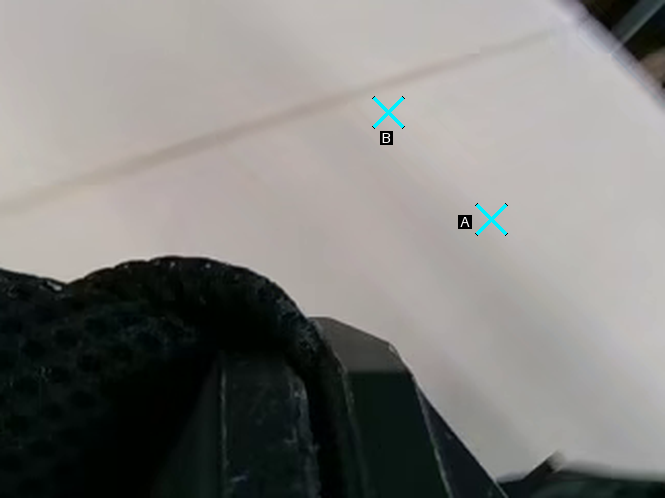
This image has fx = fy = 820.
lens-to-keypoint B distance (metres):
0.390
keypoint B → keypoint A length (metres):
0.069
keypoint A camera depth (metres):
0.384
